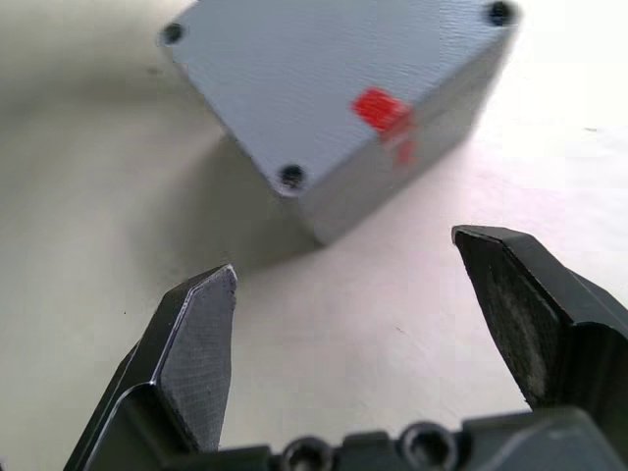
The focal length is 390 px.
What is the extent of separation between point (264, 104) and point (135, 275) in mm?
91

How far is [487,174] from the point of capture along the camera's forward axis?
142 millimetres

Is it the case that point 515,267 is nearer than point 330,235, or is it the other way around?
point 515,267

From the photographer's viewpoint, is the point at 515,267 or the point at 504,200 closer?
the point at 515,267

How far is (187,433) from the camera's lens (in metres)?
0.066

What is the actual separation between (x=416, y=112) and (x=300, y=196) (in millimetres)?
37

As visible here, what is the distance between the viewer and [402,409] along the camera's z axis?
0.124m

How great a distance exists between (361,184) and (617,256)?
0.308 ft

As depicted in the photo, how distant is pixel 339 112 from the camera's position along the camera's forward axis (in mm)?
94

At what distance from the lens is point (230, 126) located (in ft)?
0.317

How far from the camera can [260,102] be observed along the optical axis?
97mm

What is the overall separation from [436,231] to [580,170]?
0.058m

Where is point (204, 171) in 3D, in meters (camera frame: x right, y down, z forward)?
(-0.045, -0.025, 0.157)

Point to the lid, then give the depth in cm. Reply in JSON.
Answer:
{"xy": [293, 84], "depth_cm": 9.7}

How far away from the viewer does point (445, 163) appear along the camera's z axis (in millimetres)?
145

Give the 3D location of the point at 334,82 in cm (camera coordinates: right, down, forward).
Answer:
(0.5, -3.7, 9.6)

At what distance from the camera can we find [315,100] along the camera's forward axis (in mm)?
96

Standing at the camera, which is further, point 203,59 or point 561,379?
point 203,59
